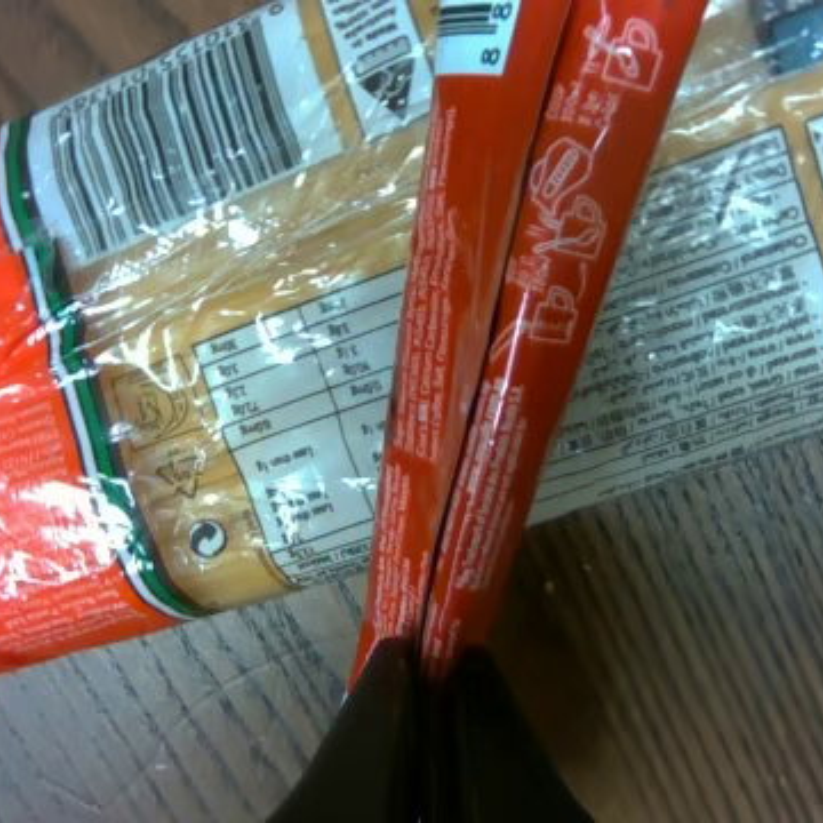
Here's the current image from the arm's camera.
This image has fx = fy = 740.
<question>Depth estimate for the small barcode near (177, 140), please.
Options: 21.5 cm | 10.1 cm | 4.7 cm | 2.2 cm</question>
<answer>10.1 cm</answer>
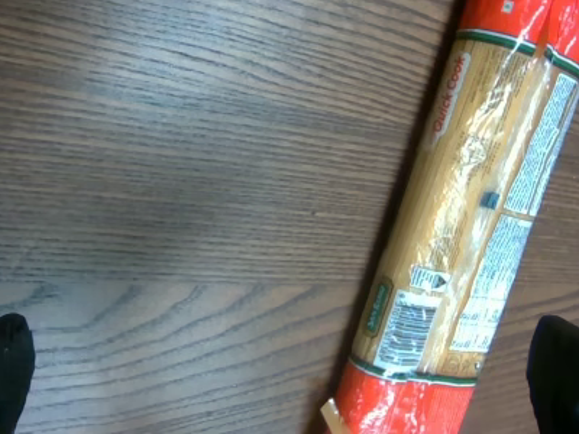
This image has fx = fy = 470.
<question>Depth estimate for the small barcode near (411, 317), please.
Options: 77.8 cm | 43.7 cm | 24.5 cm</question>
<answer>24.5 cm</answer>
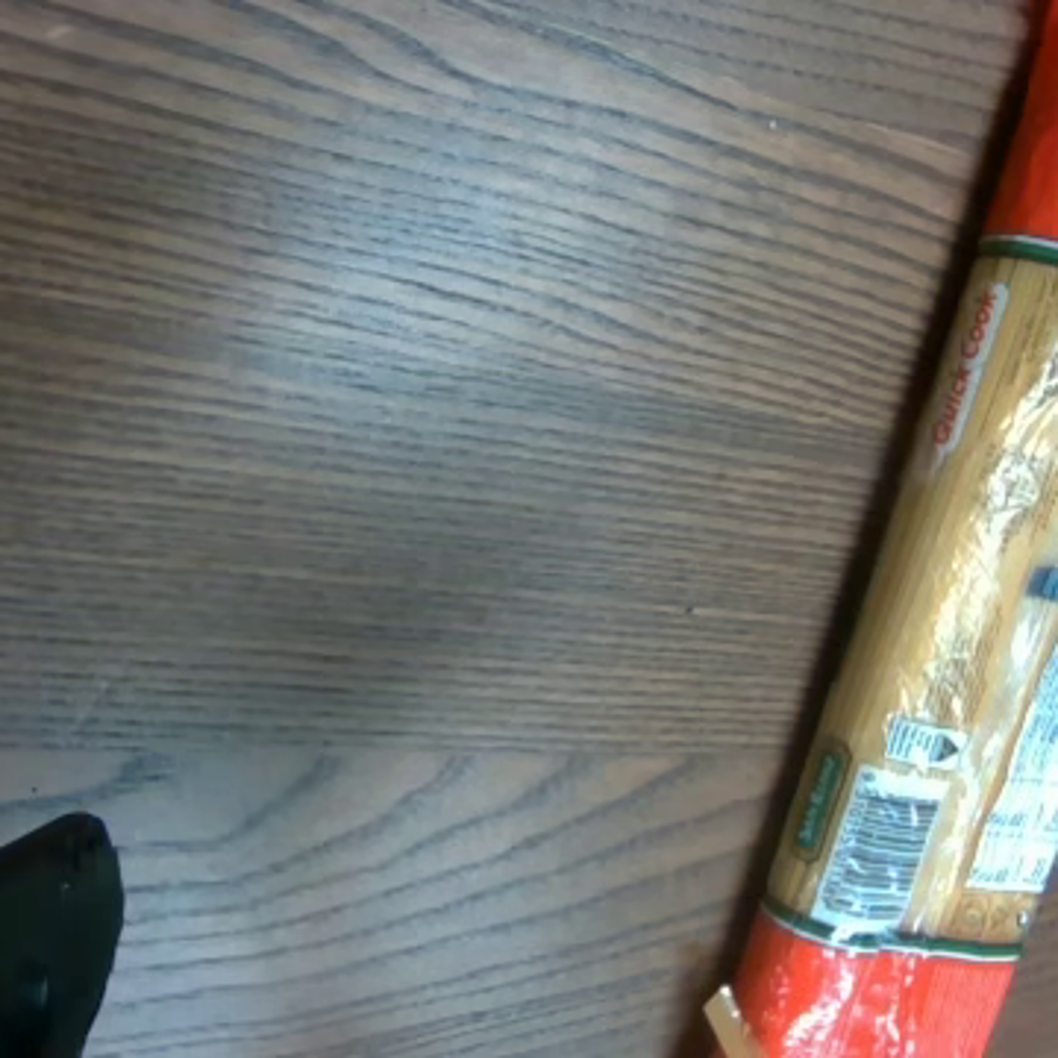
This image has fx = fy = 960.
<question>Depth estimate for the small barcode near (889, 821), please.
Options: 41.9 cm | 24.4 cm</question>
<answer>24.4 cm</answer>
